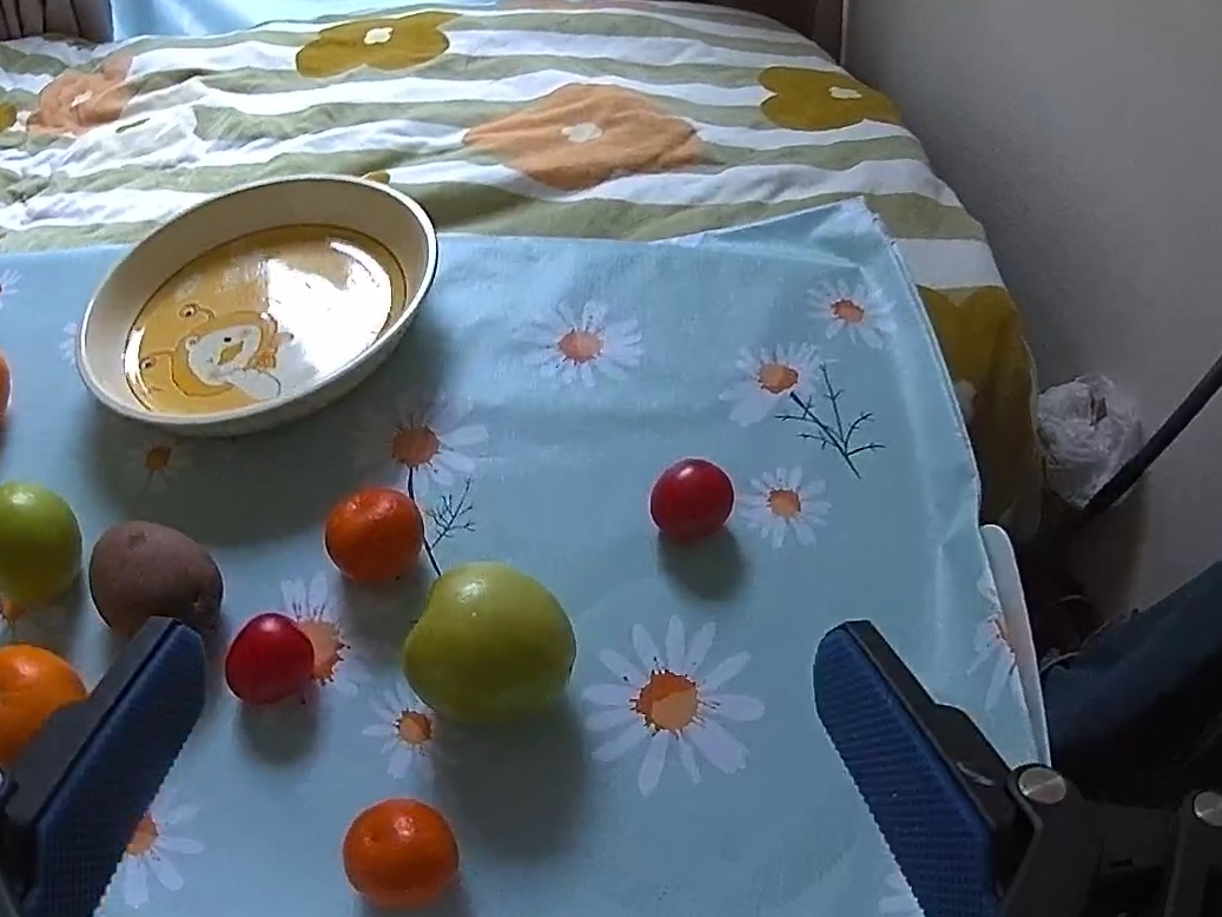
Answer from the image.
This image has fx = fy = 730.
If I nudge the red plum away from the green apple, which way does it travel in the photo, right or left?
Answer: left
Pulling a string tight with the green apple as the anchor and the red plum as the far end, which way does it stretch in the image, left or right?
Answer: left
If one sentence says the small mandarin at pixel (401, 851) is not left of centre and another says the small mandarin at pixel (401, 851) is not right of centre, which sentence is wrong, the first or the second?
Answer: the first
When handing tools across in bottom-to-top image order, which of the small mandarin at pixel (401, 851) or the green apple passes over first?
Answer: the small mandarin
